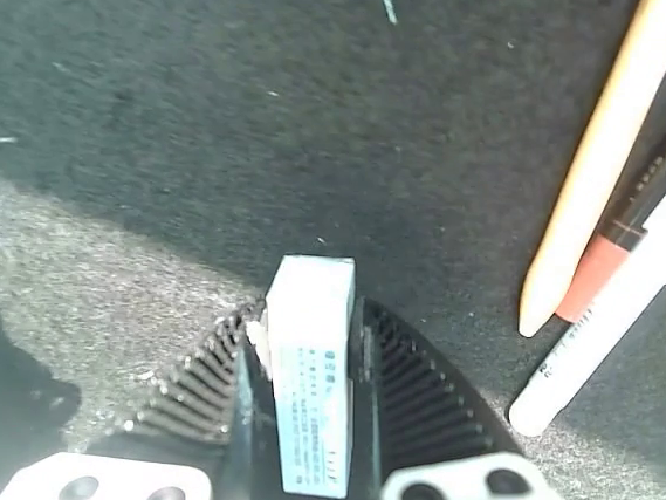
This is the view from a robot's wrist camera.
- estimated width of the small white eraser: 1.8 centimeters
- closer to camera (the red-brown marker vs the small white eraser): The small white eraser
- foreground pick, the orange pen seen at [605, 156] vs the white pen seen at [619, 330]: The orange pen
